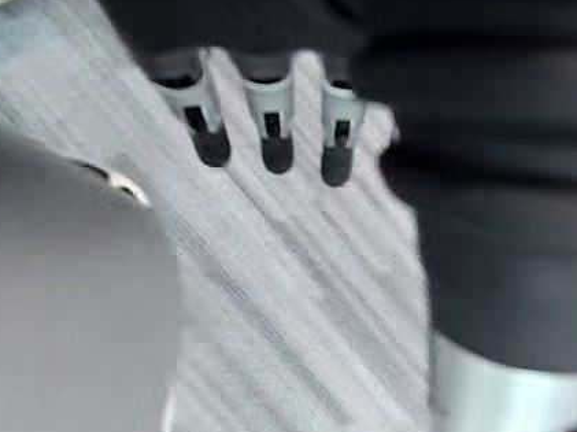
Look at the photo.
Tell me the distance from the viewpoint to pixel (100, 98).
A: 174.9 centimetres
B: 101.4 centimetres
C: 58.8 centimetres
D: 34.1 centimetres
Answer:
C
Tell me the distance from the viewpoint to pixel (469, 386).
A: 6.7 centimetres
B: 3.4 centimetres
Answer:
A
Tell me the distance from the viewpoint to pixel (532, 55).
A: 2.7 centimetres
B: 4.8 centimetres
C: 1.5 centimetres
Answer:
B
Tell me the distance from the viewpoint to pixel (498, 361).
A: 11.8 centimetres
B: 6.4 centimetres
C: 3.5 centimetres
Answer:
B
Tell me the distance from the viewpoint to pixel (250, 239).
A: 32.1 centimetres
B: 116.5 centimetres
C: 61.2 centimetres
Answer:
C
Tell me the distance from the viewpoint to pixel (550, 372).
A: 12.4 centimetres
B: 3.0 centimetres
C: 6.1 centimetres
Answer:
C
